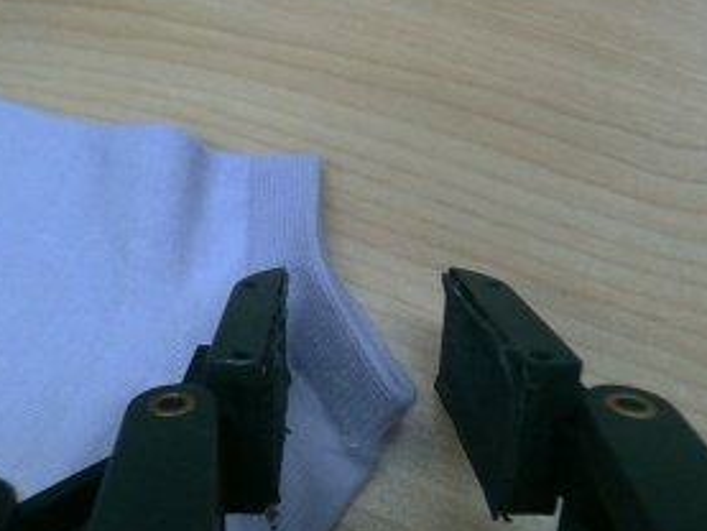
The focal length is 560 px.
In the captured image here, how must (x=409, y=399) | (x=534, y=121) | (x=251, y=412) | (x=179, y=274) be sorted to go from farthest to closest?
(x=534, y=121), (x=179, y=274), (x=409, y=399), (x=251, y=412)

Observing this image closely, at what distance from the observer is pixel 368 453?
93 millimetres

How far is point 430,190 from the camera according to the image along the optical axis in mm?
132

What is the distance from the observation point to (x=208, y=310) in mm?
98

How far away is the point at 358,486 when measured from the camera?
95 millimetres

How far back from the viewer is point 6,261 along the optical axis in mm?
122

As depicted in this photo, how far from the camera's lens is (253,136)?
0.139 metres

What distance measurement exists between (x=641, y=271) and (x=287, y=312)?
0.079m

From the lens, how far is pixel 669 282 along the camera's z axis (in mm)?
121

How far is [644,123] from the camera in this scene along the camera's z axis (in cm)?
14.0

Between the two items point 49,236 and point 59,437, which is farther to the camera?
point 49,236

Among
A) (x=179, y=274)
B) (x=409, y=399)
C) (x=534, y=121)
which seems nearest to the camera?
(x=409, y=399)

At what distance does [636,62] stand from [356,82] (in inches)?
2.88

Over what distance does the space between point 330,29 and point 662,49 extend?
0.088m

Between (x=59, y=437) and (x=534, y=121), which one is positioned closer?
(x=59, y=437)

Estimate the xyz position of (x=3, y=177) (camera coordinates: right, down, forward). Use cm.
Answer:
(-8.7, -2.2, 13.2)

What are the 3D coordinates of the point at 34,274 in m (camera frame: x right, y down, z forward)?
(-0.072, 0.002, 0.120)

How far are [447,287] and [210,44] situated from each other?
0.348 ft

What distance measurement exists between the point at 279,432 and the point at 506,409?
30mm

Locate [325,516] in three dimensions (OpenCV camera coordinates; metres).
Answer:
(-0.005, 0.040, 0.087)

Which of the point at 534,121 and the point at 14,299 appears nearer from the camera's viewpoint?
the point at 14,299

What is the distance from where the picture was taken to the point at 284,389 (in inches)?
3.23

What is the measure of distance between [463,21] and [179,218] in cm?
9.6
